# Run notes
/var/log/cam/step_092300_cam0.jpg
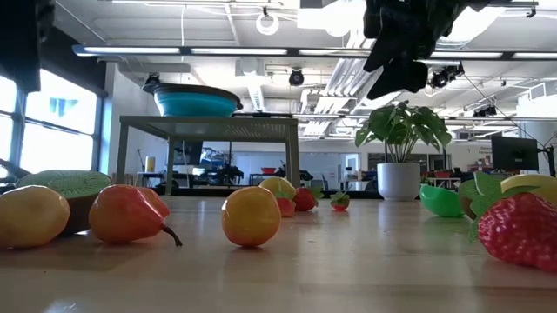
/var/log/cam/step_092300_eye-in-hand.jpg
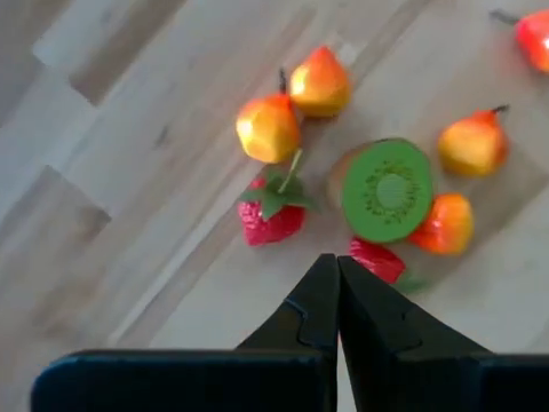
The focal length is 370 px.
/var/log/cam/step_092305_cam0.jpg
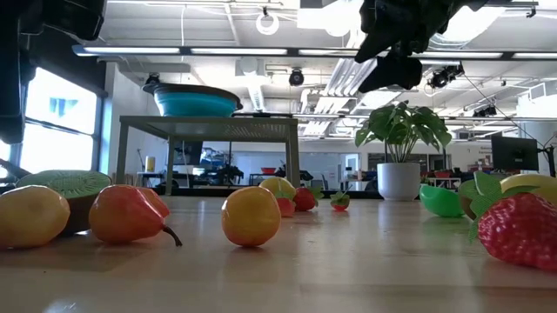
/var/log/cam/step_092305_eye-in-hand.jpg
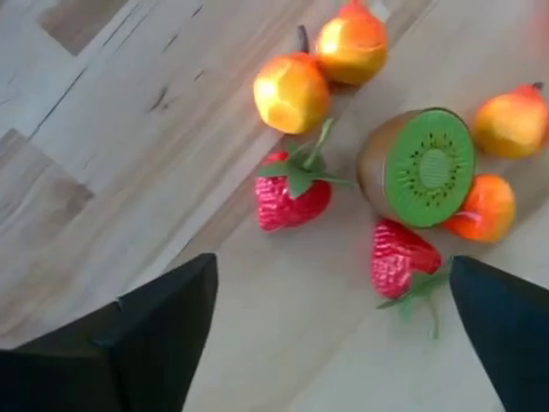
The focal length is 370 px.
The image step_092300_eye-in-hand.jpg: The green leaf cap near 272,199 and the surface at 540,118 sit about 16 centimeters from each other.
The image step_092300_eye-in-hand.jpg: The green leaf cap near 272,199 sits 17 centimeters from the camera.
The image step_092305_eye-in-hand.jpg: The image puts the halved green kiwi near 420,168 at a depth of 14 centimeters.
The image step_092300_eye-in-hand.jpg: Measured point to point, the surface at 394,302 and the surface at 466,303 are 16 centimeters apart.
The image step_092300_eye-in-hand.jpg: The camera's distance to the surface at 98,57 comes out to 20 centimeters.
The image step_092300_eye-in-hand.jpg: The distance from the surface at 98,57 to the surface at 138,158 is 6 centimeters.
